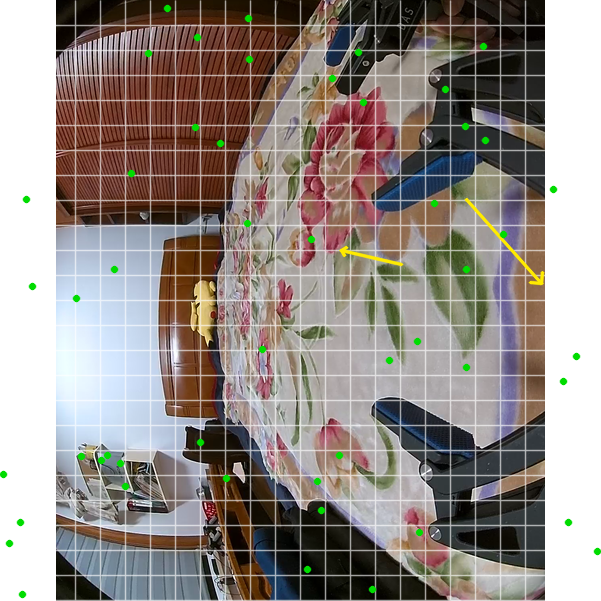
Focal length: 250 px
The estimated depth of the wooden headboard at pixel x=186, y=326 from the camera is 1583 millimeters.
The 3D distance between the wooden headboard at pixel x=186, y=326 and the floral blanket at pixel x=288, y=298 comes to 1355 millimeters.
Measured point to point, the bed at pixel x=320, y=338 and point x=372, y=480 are 209 millimeters apart.
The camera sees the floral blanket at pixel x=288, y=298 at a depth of 482 millimeters.
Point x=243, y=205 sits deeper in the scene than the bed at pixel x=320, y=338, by 578 millimeters.
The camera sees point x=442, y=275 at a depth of 168 millimeters.
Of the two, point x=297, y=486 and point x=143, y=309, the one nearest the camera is point x=297, y=486.
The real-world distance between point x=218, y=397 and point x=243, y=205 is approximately 1143 millimeters.
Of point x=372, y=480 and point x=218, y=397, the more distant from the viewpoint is point x=218, y=397.
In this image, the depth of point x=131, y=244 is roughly 1572 millimeters.
